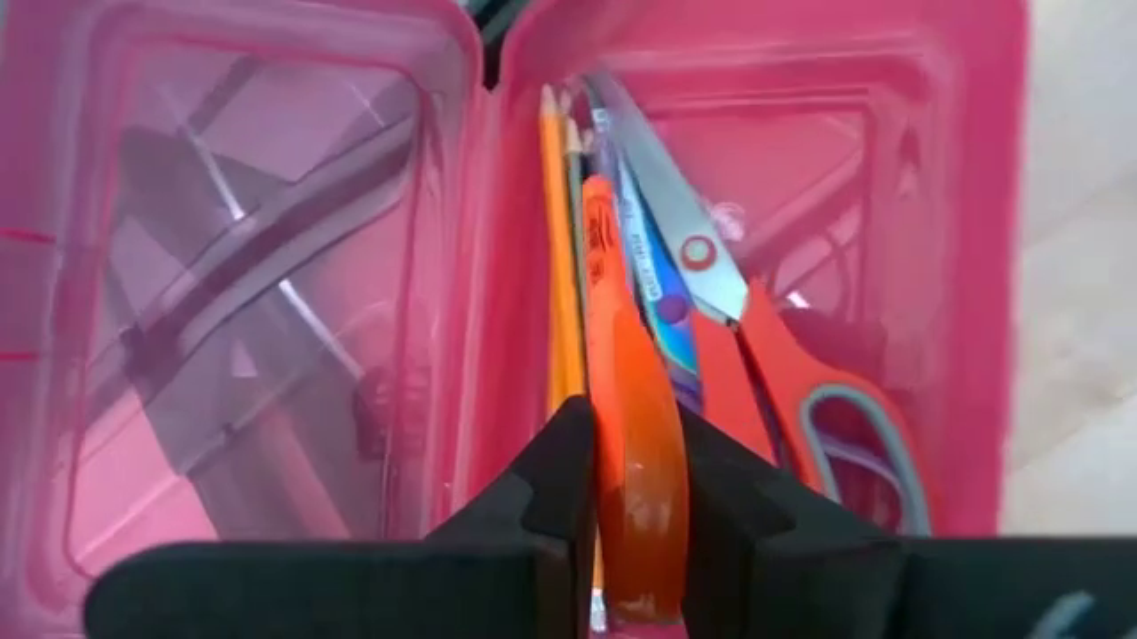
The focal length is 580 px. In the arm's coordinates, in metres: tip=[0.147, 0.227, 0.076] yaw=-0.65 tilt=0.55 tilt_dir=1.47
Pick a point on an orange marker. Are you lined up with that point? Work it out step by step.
Orange marker: pixel (635, 426)
Spot straight below the gripper: (625, 425)
Offset right in the picture ≈ 0.007 m
Offset up in the picture ≈ 0.000 m
Picture right, in the arm's axes = (cos(yaw), sin(yaw)) = (cos(-0.65), sin(-0.65)) = (0.796, -0.605)
Picture up, in the arm's axes = (-sin(yaw), cos(yaw)) = (0.605, 0.796)
Move = offset right × picture right + offset up × picture up = 0.007 × (0.796, -0.605) + 0.000 × (0.605, 0.796) = (0.006, -0.004) m
Target = tip + move = (0.147, 0.227) + (0.006, -0.004) = (0.153, 0.223) m
Length of the move = √(0.006² + (-0.004)²) = 0.007 m
Lined up (within 0.02 m)? 0.007 < 0.02, so yes
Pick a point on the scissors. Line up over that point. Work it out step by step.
Scissors: pixel (780, 362)
Spot straight below the gripper: (625, 425)
Offset right in the picture ≈ 0.031 m
Offset up in the picture ≈ 0.014 m
Picture right, in the arm's axes = (cos(yaw), sin(yaw)) = (cos(-0.65), sin(-0.65)) = (0.796, -0.605)
Picture up, in the arm's axes = (-sin(yaw), cos(yaw)) = (0.605, 0.796)
Move = offset right × picture right + offset up × picture up = 0.031 × (0.796, -0.605) + 0.014 × (0.605, 0.796) = (0.033, -0.008) m
Target = tip + move = (0.147, 0.227) + (0.033, -0.008) = (0.180, 0.219) m
Length of the move = √(0.033² + (-0.008)²) = 0.034 m
Lined up before moving (within 0.02 m)? 0.034 ≥ 0.02, so no
